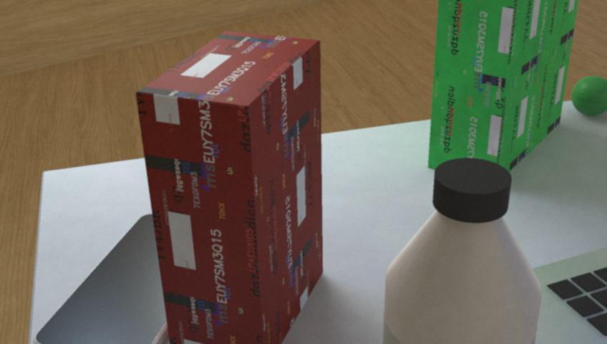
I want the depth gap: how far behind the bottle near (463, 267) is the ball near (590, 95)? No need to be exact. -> about 44cm
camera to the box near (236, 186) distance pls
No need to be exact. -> about 39cm
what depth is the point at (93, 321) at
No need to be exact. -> about 48cm
